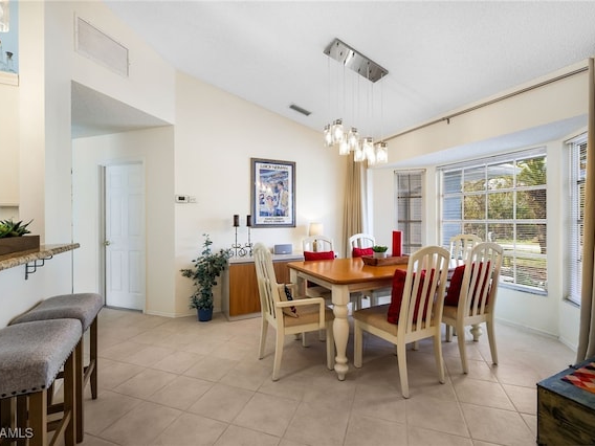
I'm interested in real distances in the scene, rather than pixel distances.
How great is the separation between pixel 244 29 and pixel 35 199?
2290 mm

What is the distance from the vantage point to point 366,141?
2.65m

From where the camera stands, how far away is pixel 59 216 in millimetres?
2263

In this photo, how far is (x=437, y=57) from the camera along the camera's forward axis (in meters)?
2.44

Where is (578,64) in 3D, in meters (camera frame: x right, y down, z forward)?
(2.15, -1.21, 2.17)

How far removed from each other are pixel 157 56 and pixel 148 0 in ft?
2.89

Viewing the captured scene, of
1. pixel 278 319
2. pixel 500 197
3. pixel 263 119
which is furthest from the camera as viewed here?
pixel 263 119

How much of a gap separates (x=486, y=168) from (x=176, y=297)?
4377 mm

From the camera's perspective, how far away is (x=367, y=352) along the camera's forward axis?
8.86 feet

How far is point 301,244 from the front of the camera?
4.50 m

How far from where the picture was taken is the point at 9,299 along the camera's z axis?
1588 mm

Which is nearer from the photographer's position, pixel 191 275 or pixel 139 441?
pixel 139 441

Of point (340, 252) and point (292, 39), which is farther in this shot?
point (340, 252)

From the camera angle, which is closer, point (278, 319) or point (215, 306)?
point (278, 319)

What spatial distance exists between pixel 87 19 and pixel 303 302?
3.18m

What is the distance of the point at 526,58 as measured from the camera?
2267 mm

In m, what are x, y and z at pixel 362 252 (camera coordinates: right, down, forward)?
(0.78, 0.35, 3.36)

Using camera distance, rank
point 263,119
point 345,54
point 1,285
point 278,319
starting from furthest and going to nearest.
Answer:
point 263,119 → point 345,54 → point 278,319 → point 1,285

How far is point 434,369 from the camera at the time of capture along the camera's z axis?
7.75ft

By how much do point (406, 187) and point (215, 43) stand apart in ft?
10.8

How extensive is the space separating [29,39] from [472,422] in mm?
4053

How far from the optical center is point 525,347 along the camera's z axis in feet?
9.02

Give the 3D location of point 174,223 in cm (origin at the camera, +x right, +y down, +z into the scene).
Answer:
(-158, 1, 364)
